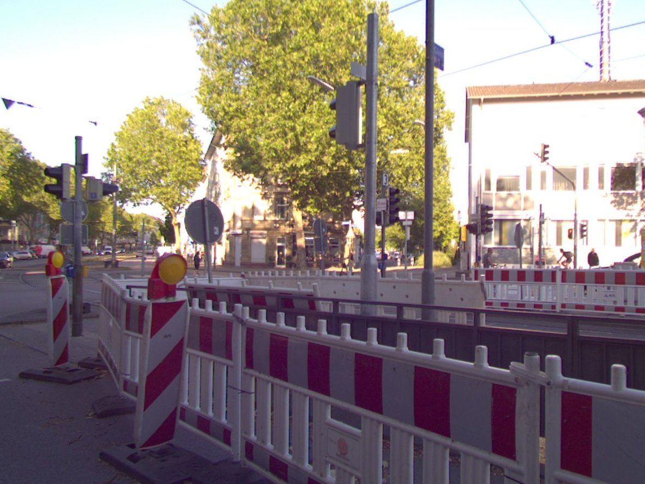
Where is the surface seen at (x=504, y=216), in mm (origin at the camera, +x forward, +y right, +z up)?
(37163, 12683, 1697)

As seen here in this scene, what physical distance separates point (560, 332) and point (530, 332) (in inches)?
23.9

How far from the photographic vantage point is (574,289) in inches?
518

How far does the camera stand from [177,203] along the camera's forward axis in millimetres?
68196

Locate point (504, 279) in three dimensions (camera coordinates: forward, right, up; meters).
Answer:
(12.54, 4.28, -0.85)

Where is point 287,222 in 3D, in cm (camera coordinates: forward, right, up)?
(5362, -342, 184)

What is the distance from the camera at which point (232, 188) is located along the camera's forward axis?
181 ft

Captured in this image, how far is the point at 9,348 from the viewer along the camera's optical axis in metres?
8.53

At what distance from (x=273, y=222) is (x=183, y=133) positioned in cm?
1929

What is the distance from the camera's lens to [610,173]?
35654 mm

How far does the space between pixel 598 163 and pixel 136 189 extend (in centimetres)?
4865

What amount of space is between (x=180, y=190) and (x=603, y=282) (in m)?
54.5

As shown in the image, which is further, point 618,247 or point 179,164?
point 179,164

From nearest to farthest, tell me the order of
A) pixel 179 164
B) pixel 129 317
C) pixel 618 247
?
pixel 129 317, pixel 618 247, pixel 179 164

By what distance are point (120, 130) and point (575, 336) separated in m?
67.7

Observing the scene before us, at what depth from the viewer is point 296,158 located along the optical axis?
3534 centimetres

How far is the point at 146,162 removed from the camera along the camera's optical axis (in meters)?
58.3

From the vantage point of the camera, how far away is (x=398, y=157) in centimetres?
4289

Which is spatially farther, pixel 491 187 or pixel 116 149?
pixel 116 149

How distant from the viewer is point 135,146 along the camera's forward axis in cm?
6205

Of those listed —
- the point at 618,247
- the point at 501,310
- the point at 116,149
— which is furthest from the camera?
the point at 116,149

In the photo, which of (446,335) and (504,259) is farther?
(504,259)

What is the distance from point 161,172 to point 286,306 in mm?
58558
